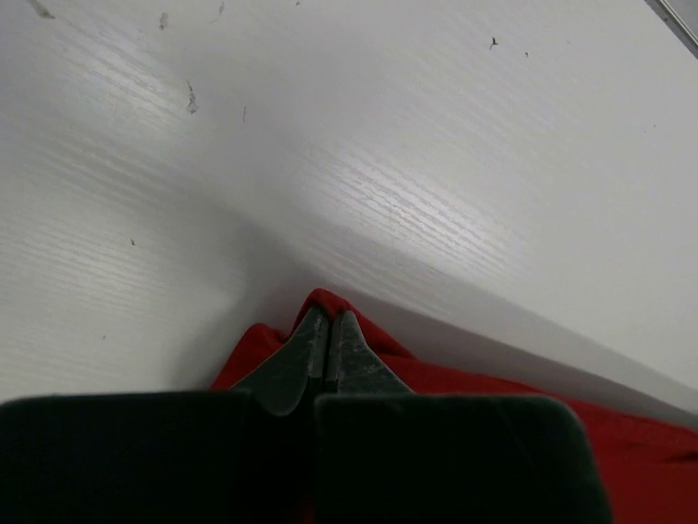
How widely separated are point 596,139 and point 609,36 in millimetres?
46

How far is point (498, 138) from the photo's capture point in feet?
0.65

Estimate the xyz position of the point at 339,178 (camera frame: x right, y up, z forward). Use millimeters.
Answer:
(-5, 38, 183)

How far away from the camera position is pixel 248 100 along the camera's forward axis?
162 millimetres

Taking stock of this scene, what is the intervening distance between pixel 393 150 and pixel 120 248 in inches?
4.71

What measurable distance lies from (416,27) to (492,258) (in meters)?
0.12

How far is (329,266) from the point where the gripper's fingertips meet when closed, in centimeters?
5.1

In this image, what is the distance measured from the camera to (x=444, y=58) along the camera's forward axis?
0.18m

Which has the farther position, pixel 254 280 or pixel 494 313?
pixel 494 313

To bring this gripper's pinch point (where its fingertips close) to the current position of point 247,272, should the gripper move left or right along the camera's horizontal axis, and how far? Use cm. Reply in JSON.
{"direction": "left", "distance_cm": 4.0}

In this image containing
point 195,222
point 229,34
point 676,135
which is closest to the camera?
point 229,34

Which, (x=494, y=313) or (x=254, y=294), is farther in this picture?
(x=494, y=313)

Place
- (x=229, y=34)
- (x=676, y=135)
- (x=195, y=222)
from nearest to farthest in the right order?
1. (x=229, y=34)
2. (x=195, y=222)
3. (x=676, y=135)

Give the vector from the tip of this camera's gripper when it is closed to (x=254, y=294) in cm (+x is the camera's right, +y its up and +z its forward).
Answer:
(-3.8, 0.4, 4.3)

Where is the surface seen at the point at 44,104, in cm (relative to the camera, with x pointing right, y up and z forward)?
(-10.6, 5.6, 14.5)

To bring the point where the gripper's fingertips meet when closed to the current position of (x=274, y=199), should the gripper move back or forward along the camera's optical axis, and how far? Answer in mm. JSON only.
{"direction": "forward", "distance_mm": 30}

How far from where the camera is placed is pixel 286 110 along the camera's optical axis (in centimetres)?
16.7

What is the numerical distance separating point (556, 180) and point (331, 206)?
0.12 metres

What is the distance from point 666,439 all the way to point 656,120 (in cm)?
24.2

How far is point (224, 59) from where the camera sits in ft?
0.51

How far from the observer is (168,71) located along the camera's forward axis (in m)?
0.15

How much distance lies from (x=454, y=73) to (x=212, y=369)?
6.74 inches

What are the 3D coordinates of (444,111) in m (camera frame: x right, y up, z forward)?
(0.040, 0.068, 0.185)

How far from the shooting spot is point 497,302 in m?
0.23

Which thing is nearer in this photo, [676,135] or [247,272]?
[247,272]

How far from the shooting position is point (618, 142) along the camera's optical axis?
216 mm

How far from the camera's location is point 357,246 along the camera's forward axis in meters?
0.20
